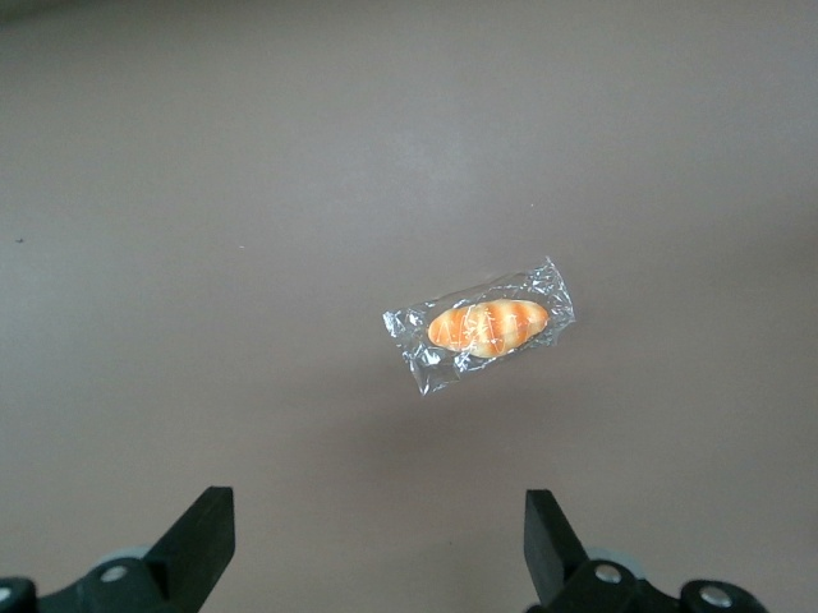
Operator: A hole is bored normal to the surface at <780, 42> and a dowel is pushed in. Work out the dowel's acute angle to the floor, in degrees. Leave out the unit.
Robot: 90
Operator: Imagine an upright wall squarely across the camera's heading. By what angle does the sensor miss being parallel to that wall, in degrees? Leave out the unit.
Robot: 82
